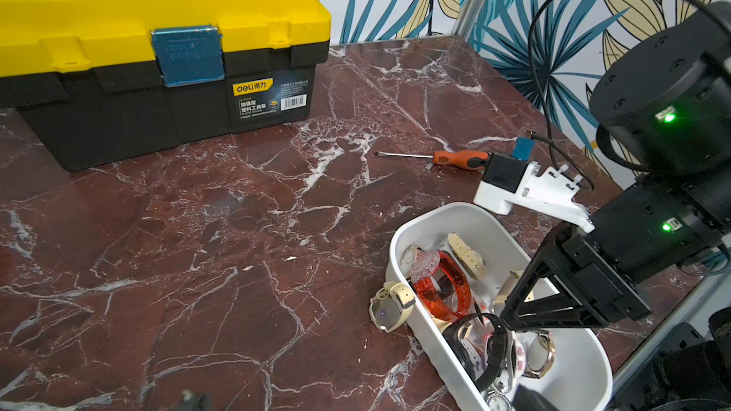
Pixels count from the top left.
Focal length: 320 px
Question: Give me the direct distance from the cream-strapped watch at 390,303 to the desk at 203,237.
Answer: Approximately 232 mm.

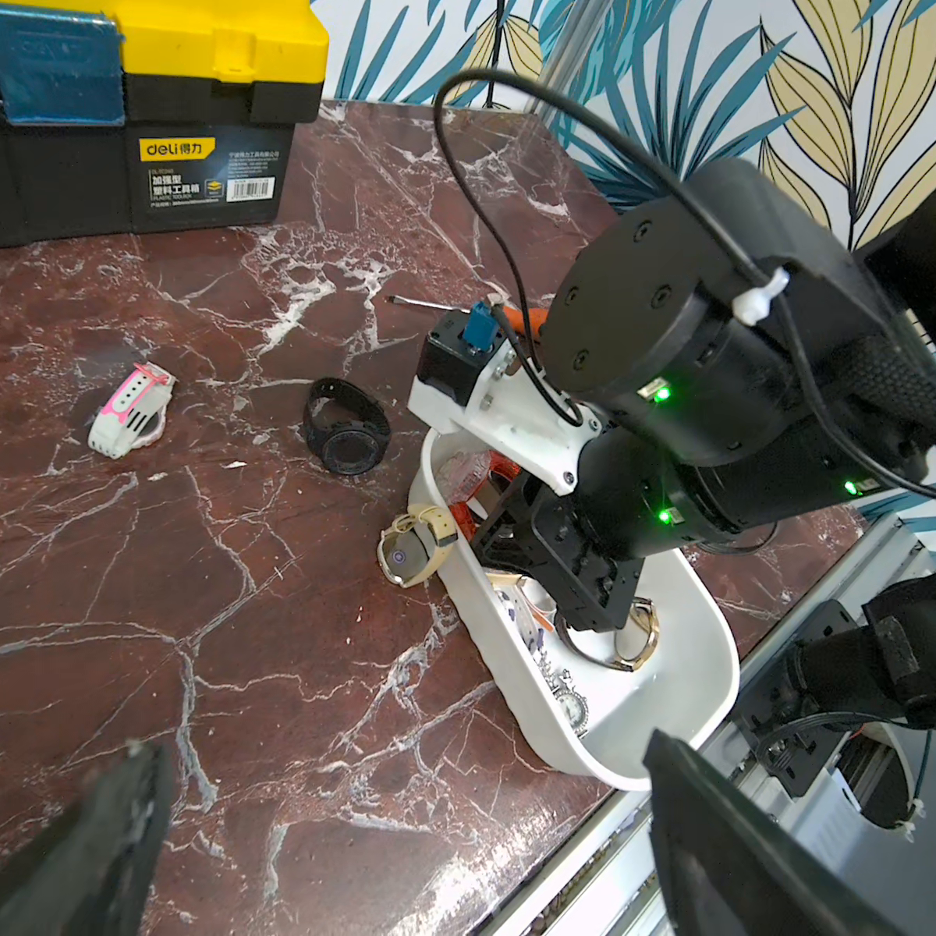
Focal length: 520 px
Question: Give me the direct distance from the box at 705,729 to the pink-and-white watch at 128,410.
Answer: Approximately 398 mm.

